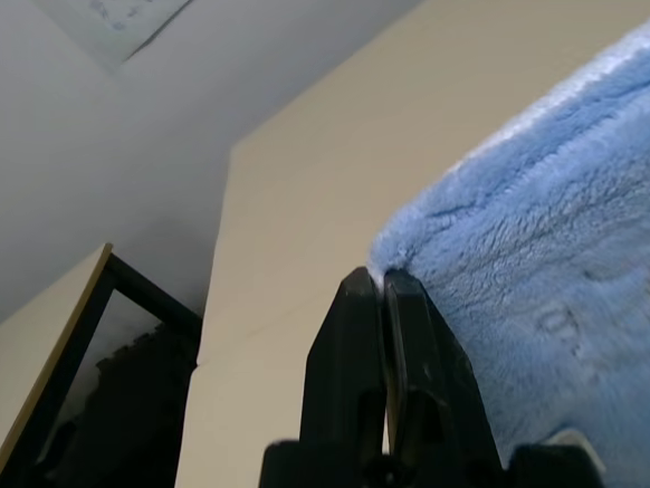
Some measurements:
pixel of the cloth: x=560, y=257
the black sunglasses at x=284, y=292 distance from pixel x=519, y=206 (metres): Black sunglasses not visible.
